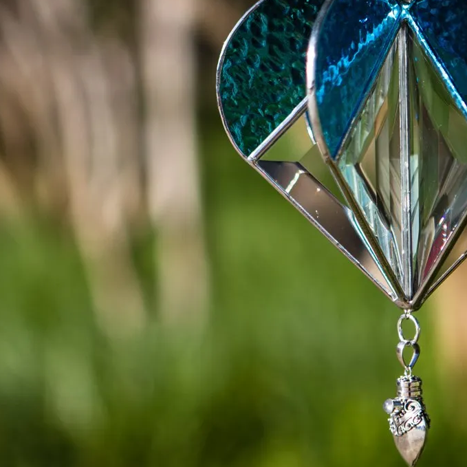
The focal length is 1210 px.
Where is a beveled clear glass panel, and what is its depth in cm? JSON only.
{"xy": [440, 167], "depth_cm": 44.1}
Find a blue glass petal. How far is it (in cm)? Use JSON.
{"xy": [350, 53], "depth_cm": 41.0}
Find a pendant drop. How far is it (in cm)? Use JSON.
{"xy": [408, 419], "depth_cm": 43.6}
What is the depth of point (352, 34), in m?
0.41
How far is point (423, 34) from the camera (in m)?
0.43
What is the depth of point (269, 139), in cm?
44.3
